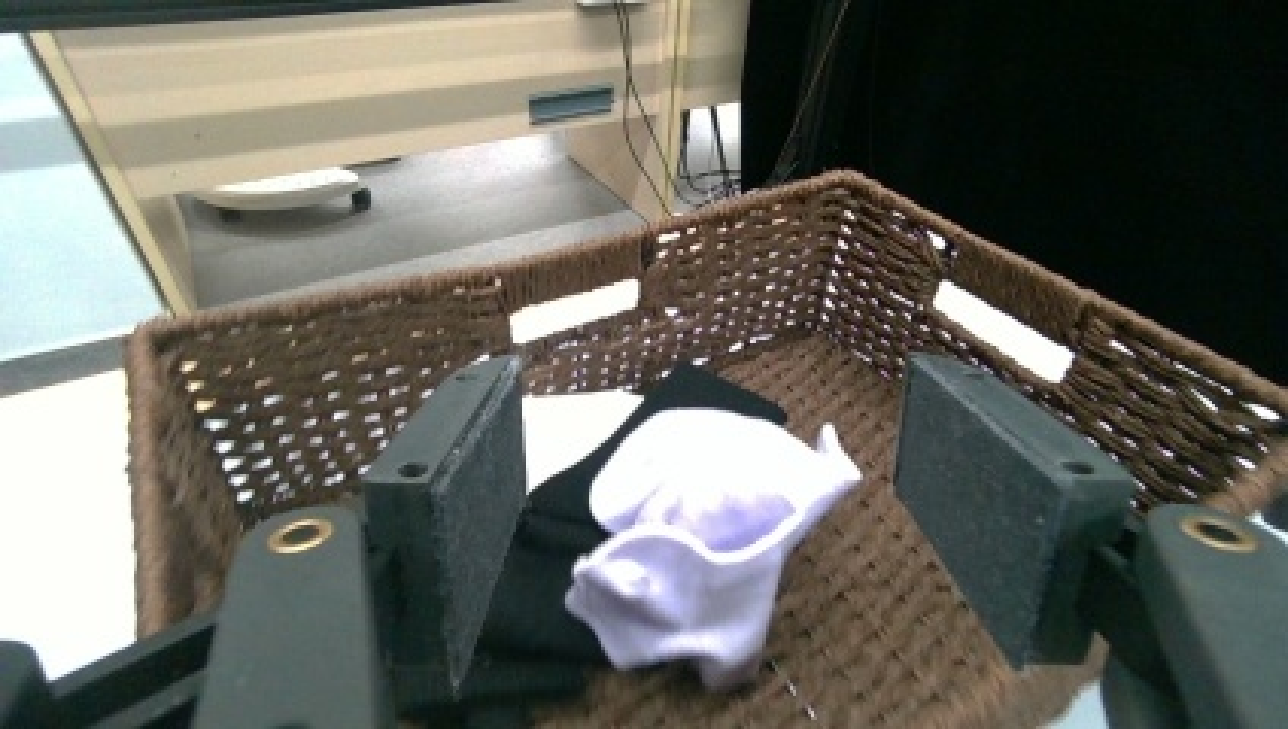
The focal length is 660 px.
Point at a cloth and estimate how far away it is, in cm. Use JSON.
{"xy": [712, 493], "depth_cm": 27.2}
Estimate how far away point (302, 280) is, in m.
1.616
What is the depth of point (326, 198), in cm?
181.3
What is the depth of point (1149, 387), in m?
0.294
